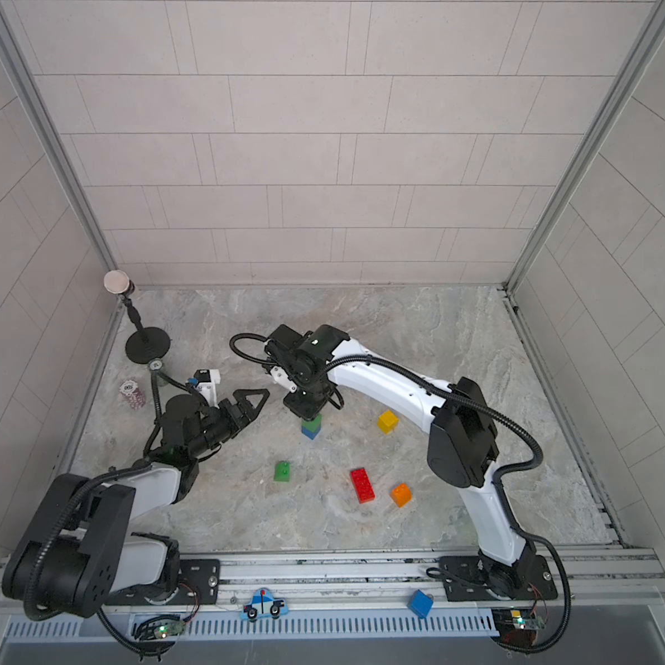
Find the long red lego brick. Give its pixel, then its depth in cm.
(360, 478), 83.1 cm
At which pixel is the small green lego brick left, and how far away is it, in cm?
(282, 472), 84.6 cm
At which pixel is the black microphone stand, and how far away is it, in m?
(150, 345), 1.060 m
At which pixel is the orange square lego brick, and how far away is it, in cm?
(402, 495), 82.2 cm
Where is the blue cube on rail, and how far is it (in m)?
(420, 603), 0.699 m
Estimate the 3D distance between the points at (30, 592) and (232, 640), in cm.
41.6
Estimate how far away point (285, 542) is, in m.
0.78
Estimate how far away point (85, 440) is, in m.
0.90
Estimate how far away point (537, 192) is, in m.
1.02
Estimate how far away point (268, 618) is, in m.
0.70
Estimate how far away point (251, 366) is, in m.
1.03
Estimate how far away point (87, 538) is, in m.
0.42
